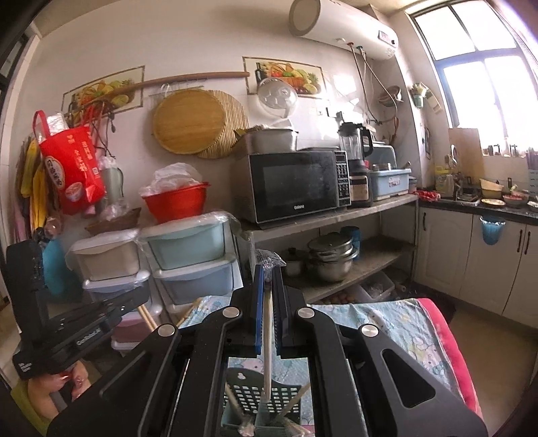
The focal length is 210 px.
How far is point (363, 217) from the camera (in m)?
1.439
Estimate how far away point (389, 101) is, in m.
1.223
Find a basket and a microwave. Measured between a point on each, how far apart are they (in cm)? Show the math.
Basket: at (178, 204), depth ≈ 70.0 cm
Microwave: at (273, 187), depth ≈ 76.9 cm
Offset in the image plane ≈ 35.2 cm
Depth offset = 76.9 − 70.0 = 6.9 cm
Straight-line distance = √(offset in the image plane² + depth offset²) = √(35.2² + 6.9²) = 35.9 cm
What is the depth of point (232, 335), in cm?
7.2
